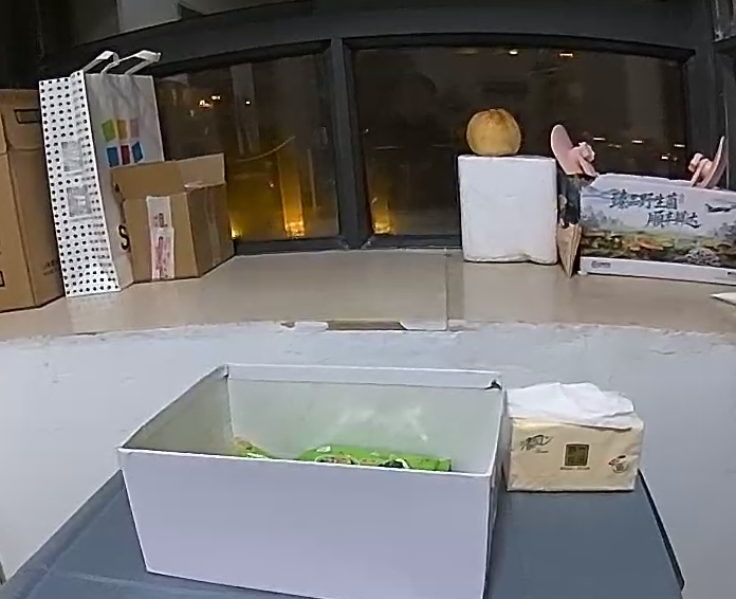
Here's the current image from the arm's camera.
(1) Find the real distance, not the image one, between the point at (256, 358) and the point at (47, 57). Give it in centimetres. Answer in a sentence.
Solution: In the real scene, the point at (256, 358) and the point at (47, 57) are separated by 102.3 cm, point to point.
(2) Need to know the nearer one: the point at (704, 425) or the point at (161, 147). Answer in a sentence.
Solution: From the camera's viewpoint, the closer of the point at (704, 425) and the point at (161, 147) is the point at (704, 425).
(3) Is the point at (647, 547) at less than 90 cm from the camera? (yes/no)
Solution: yes
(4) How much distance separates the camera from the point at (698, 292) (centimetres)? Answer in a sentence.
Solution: The range from the camera to the point at (698, 292) is 90.8 cm.
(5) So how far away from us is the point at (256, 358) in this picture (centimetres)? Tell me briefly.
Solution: The camera depth at the point at (256, 358) is 78.5 cm.
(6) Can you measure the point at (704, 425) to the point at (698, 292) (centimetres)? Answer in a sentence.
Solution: A string stretched from the point at (704, 425) to the point at (698, 292) would measure 25.7 cm.
